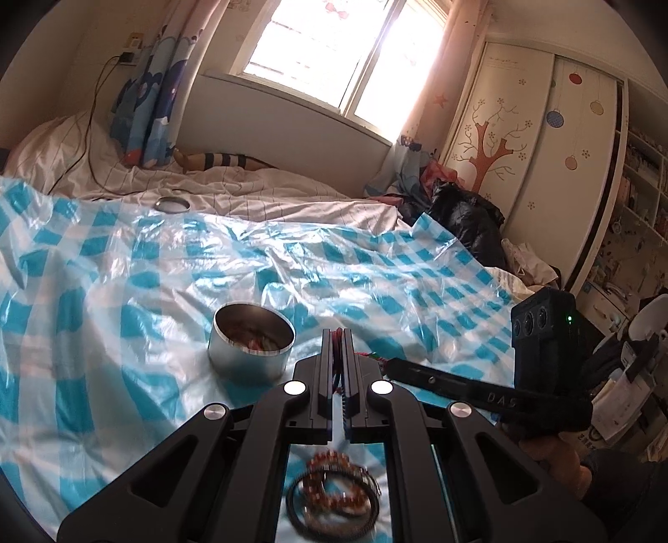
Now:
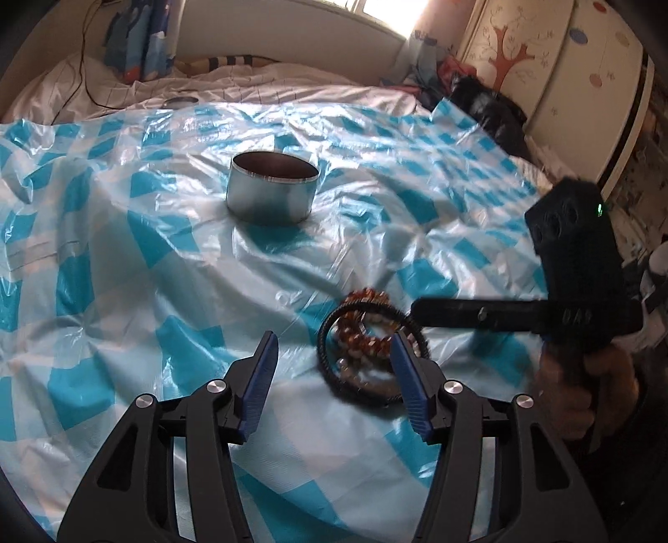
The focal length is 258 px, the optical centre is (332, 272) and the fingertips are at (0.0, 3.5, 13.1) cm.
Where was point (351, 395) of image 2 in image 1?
[313, 536]
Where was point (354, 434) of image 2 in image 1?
out of view
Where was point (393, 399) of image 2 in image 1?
[347, 539]
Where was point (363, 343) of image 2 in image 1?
[323, 500]
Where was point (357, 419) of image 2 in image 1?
out of view
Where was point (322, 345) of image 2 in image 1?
[290, 498]
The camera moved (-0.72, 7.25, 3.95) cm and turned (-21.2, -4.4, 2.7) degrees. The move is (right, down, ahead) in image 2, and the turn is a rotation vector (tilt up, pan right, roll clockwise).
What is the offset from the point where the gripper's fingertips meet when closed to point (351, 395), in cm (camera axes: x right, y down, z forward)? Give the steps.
Same point in image 1: (313, 536)
Lens distortion: too large to triangulate
Depth by eye: about 14.9 cm
Right of the camera: about 1.2 cm
Down from the camera: about 7.8 cm
Offset = (right, down, depth) - fingertips = (1.2, 7.8, 14.9) - (0.0, 3.5, 13.1) = (1.2, 4.3, 1.8) cm
Between the fingers? no
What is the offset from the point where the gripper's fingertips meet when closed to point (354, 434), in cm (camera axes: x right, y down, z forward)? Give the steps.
Same point in image 1: out of view, so can't triangulate
Depth by eye: about 12.4 cm
Right of the camera: about 1.3 cm
Down from the camera: about 9.1 cm
Offset = (right, down, depth) - fingertips = (1.3, 9.1, 12.4) - (0.0, 3.5, 13.1) = (1.3, 5.6, -0.7) cm
Between the fingers? no
